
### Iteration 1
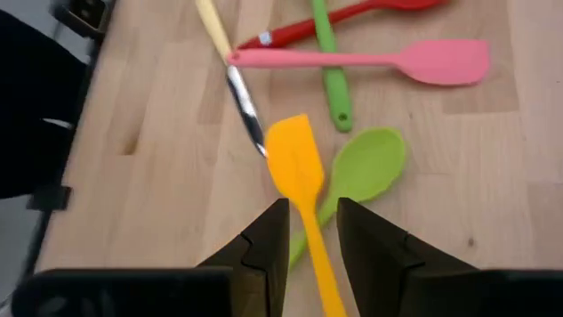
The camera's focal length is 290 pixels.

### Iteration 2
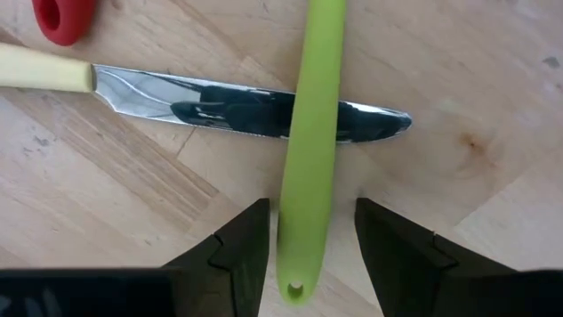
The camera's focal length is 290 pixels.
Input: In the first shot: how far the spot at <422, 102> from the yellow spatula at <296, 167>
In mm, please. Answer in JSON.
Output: {"result_mm": 110}
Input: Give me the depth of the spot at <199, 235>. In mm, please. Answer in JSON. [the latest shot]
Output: {"result_mm": 111}
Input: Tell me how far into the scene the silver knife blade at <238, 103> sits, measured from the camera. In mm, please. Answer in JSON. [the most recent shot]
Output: {"result_mm": 91}
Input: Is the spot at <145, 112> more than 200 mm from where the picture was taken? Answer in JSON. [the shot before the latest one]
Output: {"result": true}
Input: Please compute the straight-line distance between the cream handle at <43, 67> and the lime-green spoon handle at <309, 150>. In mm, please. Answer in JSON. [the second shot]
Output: {"result_mm": 86}
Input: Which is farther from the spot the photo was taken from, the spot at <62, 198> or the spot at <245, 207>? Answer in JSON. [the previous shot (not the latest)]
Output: {"result": "spot at <62, 198>"}
